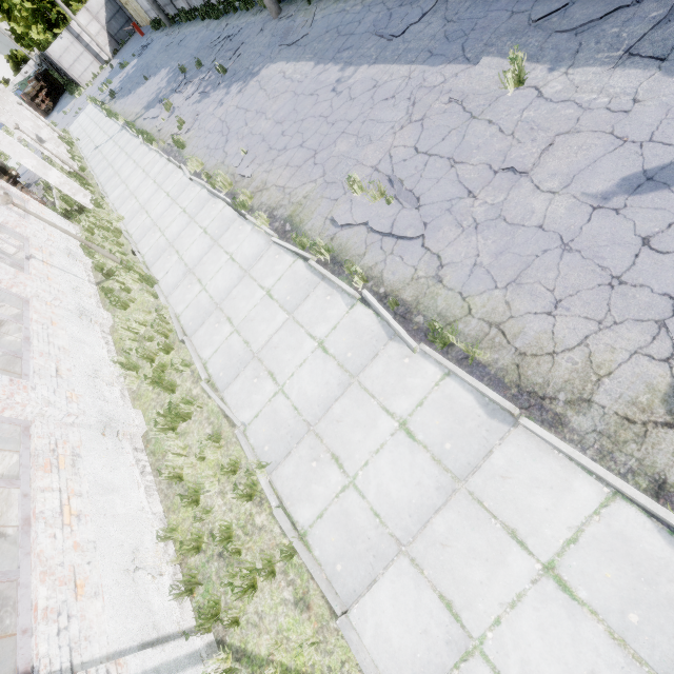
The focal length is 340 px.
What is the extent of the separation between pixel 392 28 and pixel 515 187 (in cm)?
724

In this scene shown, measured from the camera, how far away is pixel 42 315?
26.3ft

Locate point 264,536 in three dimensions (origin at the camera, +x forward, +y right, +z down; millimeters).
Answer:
(4773, -1022, 2827)

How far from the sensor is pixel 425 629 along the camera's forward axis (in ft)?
11.3

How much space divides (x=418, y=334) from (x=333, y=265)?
7.63ft

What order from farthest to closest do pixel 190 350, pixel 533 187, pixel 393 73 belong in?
pixel 393 73, pixel 190 350, pixel 533 187

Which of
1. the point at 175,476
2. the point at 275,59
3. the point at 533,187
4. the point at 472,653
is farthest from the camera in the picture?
the point at 275,59

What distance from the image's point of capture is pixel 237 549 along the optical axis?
4.82 meters

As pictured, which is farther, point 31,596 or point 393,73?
point 393,73

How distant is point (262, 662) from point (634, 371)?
543 centimetres

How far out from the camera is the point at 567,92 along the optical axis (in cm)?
541

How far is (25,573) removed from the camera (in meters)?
3.91

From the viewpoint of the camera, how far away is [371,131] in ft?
24.8

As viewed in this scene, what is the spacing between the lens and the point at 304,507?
4668 mm

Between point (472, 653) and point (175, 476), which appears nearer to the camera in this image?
point (472, 653)

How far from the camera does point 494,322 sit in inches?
175

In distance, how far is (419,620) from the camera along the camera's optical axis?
3512mm

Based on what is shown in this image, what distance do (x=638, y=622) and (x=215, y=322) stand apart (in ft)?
24.5

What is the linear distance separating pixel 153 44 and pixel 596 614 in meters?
38.8

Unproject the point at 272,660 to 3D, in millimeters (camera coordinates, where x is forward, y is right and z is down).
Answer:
(4062, -781, 3904)

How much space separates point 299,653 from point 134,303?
9.23m

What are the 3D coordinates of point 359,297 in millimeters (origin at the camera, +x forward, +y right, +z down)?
(5707, 383, -669)

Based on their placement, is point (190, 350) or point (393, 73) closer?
point (190, 350)
